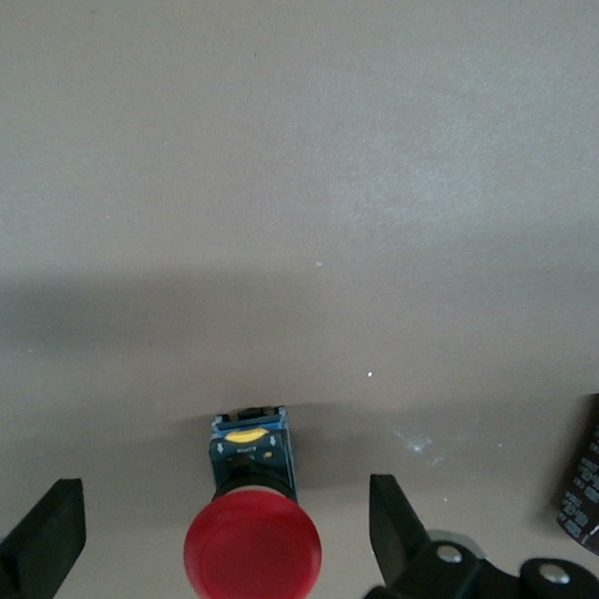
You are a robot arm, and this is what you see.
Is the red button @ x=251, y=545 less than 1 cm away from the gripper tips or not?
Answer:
no
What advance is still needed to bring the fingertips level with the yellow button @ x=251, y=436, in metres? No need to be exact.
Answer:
Roughly 0.01 m ahead of the tips.
